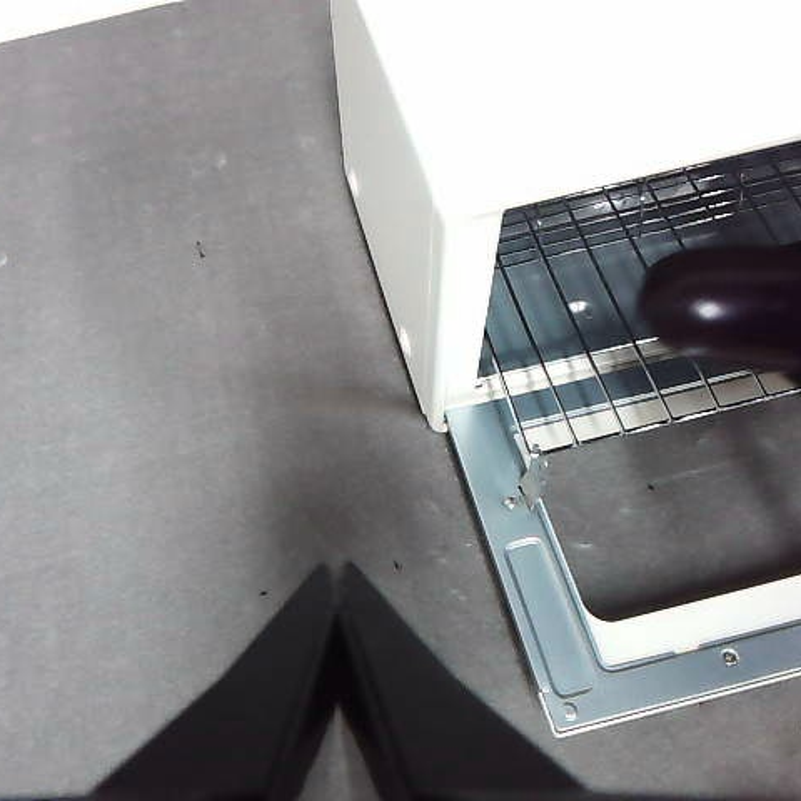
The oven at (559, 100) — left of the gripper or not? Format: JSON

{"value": false}

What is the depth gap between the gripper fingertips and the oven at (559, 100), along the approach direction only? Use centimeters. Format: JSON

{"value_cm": 19.2}

